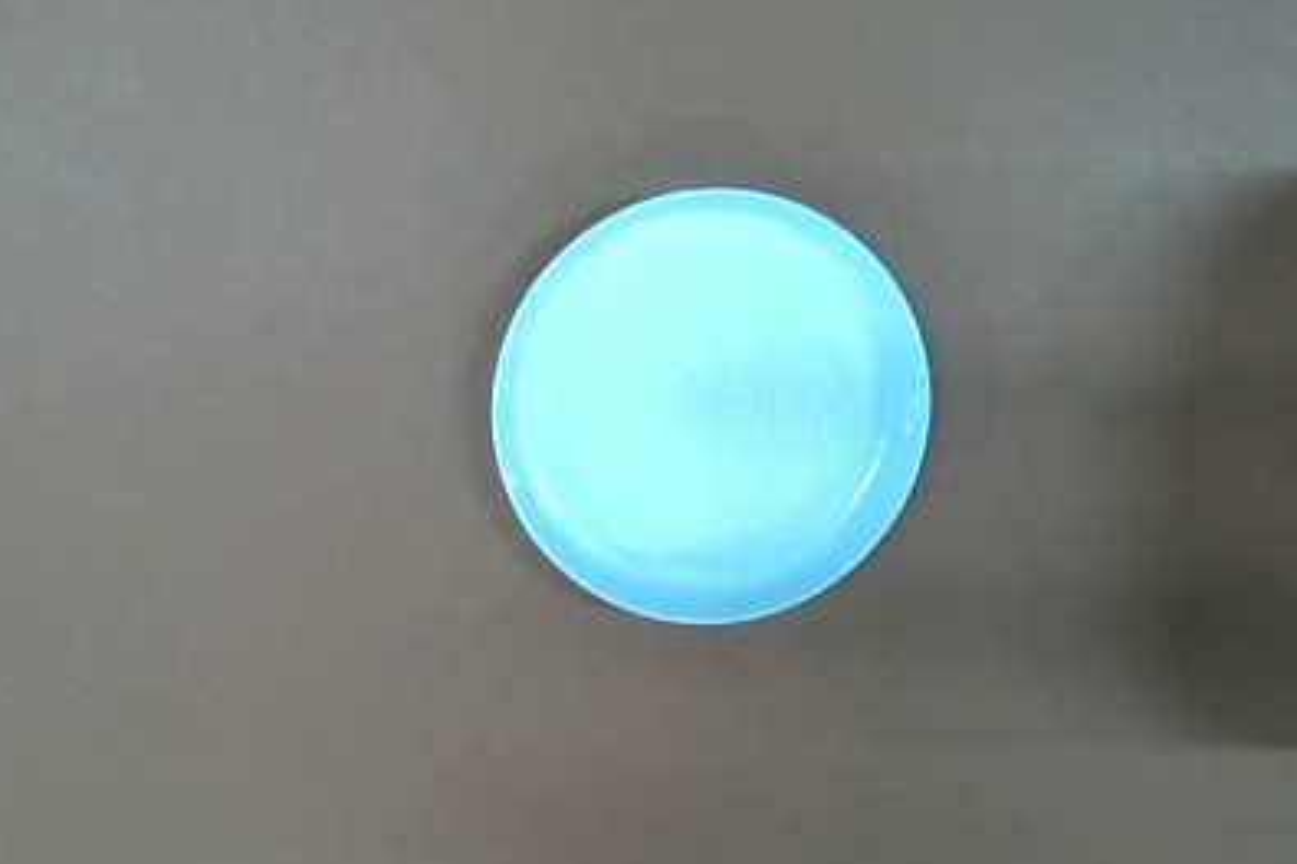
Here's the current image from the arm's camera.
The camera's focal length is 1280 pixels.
Prompt: 83 mm wide hole, the blue plate pass or not
[A] No
[B] Yes
Response: A

Prompt: what depth is the blue plate at
[A] 553 mm
[B] 133 mm
[C] 272 mm
[D] 66 mm
Response: A

